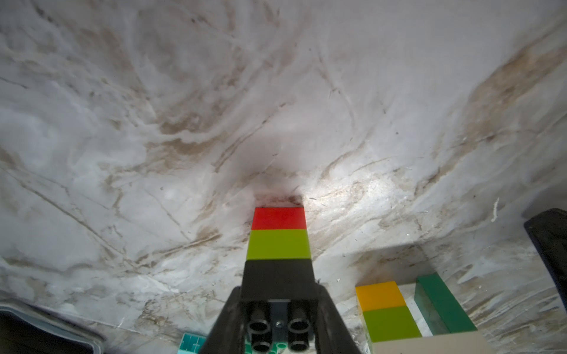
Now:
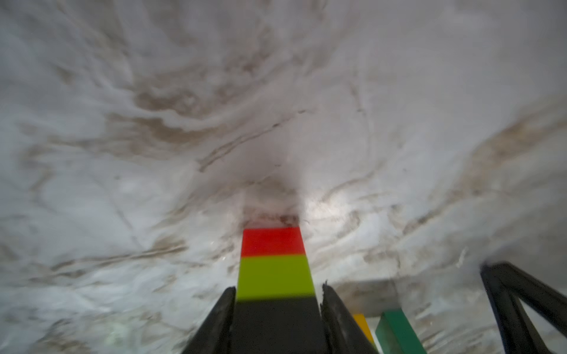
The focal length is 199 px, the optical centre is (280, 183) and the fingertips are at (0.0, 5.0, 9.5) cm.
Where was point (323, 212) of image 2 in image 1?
[326, 187]
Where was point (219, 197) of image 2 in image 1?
[235, 190]
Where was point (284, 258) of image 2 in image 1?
[285, 230]
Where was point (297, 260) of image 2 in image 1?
[296, 232]
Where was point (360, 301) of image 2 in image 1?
[388, 268]
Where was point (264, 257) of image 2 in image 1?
[268, 230]
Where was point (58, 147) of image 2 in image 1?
[122, 175]
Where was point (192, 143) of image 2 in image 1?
[205, 151]
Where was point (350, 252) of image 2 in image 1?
[363, 221]
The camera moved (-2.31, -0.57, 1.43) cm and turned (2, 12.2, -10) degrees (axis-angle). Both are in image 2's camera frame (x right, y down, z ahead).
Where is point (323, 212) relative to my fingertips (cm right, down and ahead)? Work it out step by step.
In image 1: (326, 187)
Lens distortion: small
Corrected for the turn = (326, 187) rotated by (-2, -12.2, 10) degrees = (281, 198)
Parallax in x = 281 − 323 = -42 px
Pixels from centre = 281 − 280 = 1 px
Depth = (focal length × move right − pixels from centre × move ahead) ÷ parallax = (199 × (-2.31) − 1 × 1.43) ÷ (-42) = (-459.69 − 1.43) ÷ (-42) = -461.12 ÷ (-42) = 11.0 cm
Right of the camera = (x − centre x) × depth ÷ focal length = (323 − 280) × 11.0 ÷ 199 = 2.4 cm
Down from the camera = (y − centre y) × depth ÷ focal length = (212 − 183) × 11.0 ÷ 199 = 1.6 cm
From the fingertips = (right, down, depth) − fingertips = (2.4, 1.6, 11.0) − (0.0, 5.0, 9.5) = (2.4, -3.4, 1.5) cm
Would the fingertips close on that exact spot? no
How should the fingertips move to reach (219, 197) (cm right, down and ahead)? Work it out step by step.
In image 1: (235, 190)
Lens distortion: small
Corrected for the turn = (235, 190) rotated by (-2, -12.2, 10) degrees = (186, 185)
Parallax in x = 186 − 219 = -33 px
Pixels from centre = 186 − 280 = -94 px
Depth = (focal length × move right − pixels from centre × move ahead) ÷ parallax = (199 × (-2.31) − (-94) × 1.43) ÷ (-33) = (-459.69 − (-134.42)) ÷ (-33) = -325.27 ÷ (-33) = 9.9 cm
Right of the camera = (x − centre x) × depth ÷ focal length = (219 − 280) × 9.9 ÷ 199 = -3.0 cm
Down from the camera = (y − centre y) × depth ÷ focal length = (197 − 183) × 9.9 ÷ 199 = 0.7 cm
From the fingertips = (right, down, depth) − fingertips = (-3.0, 0.7, 9.9) − (0.0, 5.0, 9.5) = (-3.0, -4.3, 0.4) cm
Would the fingertips close on that exact spot? no
